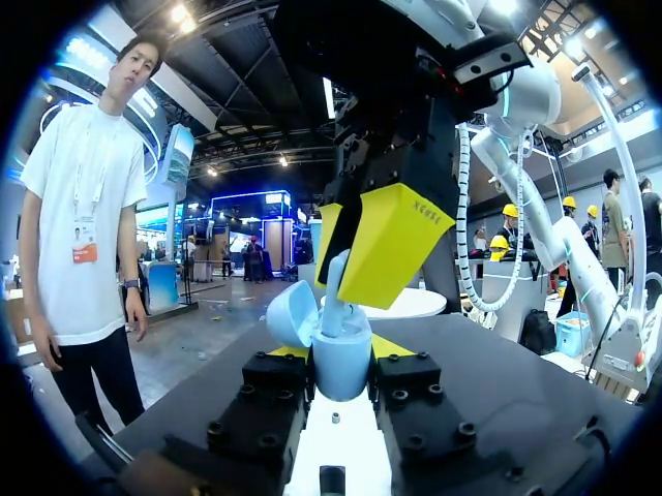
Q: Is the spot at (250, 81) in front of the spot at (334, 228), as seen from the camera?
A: no
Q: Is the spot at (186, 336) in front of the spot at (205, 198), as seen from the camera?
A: yes
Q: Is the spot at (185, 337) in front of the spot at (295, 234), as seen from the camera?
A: yes
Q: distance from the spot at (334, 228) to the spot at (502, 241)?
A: 2.28 metres
